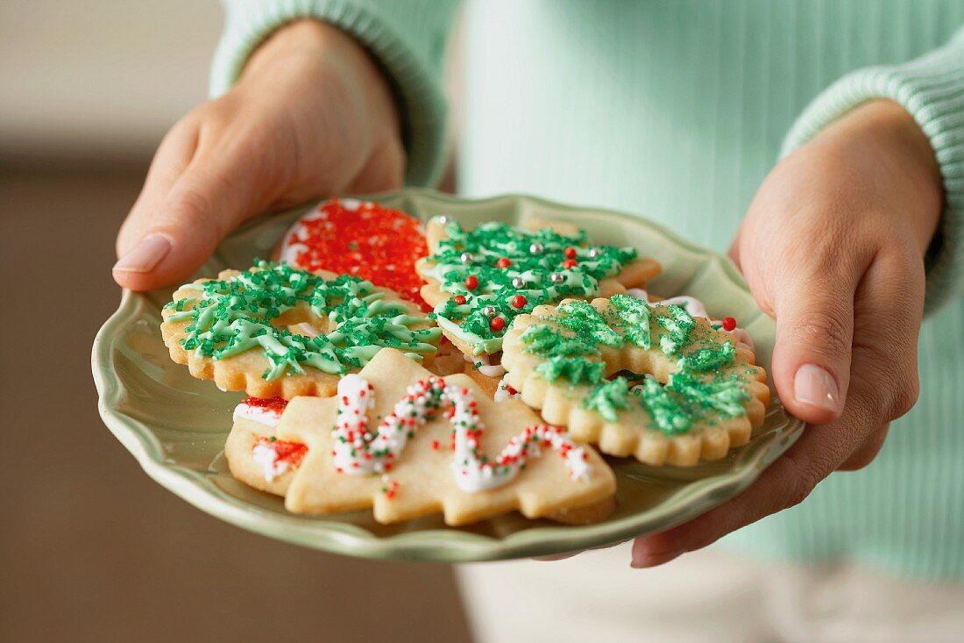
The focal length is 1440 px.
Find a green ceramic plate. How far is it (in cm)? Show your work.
Position in the image: (202, 412)
Endpoints: (102, 412), (800, 422)
Size in pixels = √((800 − 102)² + (422 − 412)²) = 698 px
True size ≈ 19.7 cm
Depth = focal length × true size ÷ size in pixels = 1440 × 19.7 ÷ 698 = 40.6 cm
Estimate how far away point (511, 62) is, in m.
0.661
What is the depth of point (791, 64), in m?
0.589
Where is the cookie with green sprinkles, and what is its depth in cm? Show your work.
Position in the image: (288, 328)
Endpoints: (161, 330), (436, 328)
Size in pixels = √((436 − 161)² + (330 − 328)²) = 275 px
True size ≈ 8.4 cm
Depth = focal length × true size ÷ size in pixels = 1440 × 8.4 ÷ 275 = 44.0 cm
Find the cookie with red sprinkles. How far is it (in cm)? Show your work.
Position in the image: (359, 245)
Endpoints: (290, 229), (423, 256)
Size in pixels = √((423 − 290)² + (256 − 229)²) = 136 px
True size ≈ 4.8 cm
Depth = focal length × true size ÷ size in pixels = 1440 × 4.8 ÷ 136 = 50.8 cm
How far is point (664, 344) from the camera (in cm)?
42.4
